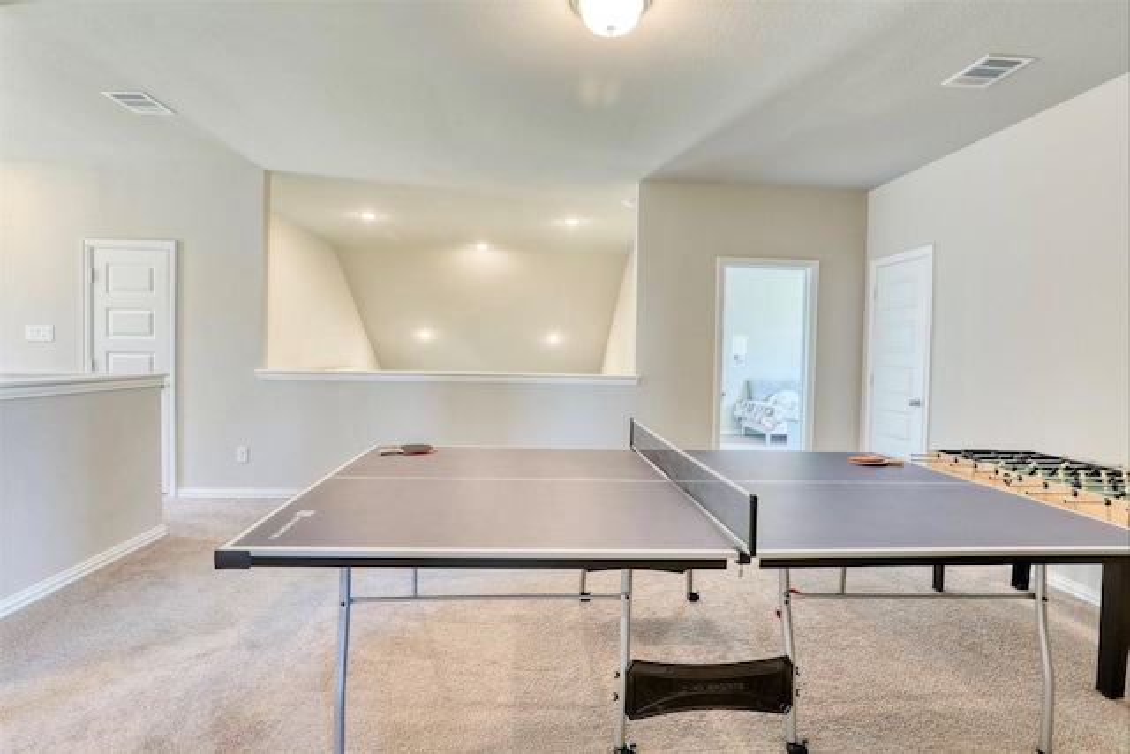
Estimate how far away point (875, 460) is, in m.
2.177
